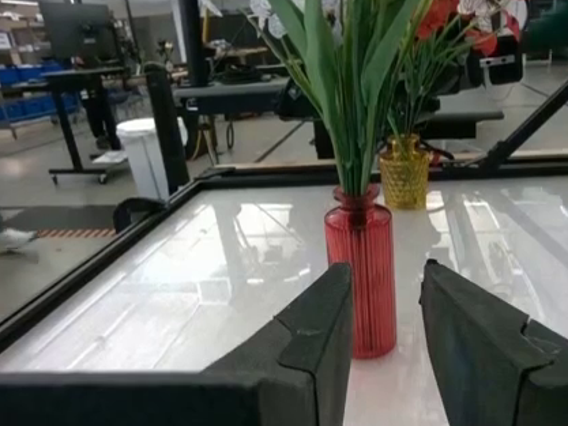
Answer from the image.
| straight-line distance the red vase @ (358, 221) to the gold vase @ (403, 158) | 12.1 inches. |
